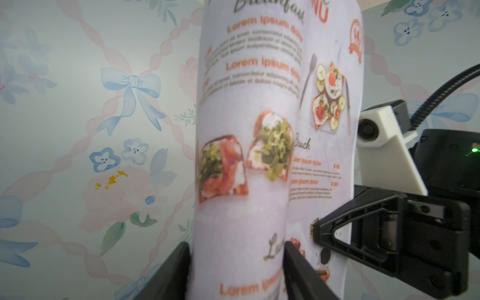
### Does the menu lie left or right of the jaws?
right

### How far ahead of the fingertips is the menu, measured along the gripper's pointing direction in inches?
0.7

